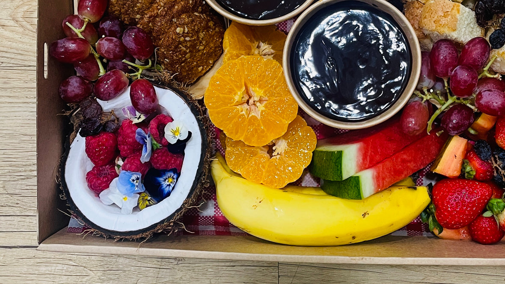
Input: Say the depth of the watermelon wedge at (x=387, y=170). (in mm) A rough figure will do.
Output: 441 mm
Input: Can you tell how far the bunch of grapes at (x=104, y=55) is from the camera, in mm? A rough figure will do.
Output: 444 mm
Input: If I drew a straight line from the banana at (x=313, y=210) to the watermelon wedge at (x=387, y=170), how long would it be, in mm? A rough figure will do.
Output: 68 mm
Input: distance from the cardboard box at (x=255, y=247) to the bunch of grapes at (x=104, y=55), in mm? A rough figure will do.
Output: 198 mm
Input: what depth is the banana at (x=313, y=210) at
(in mm) A rough figure will do.
Output: 440 mm
Input: What is the direct line distance between the surface at (x=294, y=216) and the surface at (x=335, y=165), in mm? A rough figure will do.
Output: 53 mm
